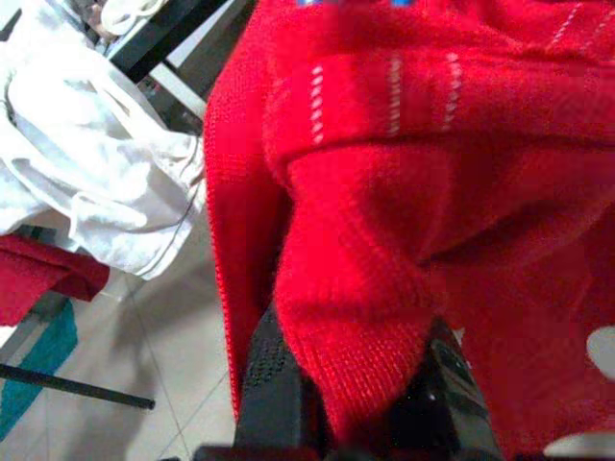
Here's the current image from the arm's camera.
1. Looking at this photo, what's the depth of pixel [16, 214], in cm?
around 35.0 cm
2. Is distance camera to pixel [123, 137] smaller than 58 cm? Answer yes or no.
yes
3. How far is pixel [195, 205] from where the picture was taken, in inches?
around 16.0 in
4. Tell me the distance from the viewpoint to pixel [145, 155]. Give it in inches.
around 14.5 in
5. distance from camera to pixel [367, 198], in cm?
around 5.4 cm
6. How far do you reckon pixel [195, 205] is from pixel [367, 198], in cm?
around 37.6 cm
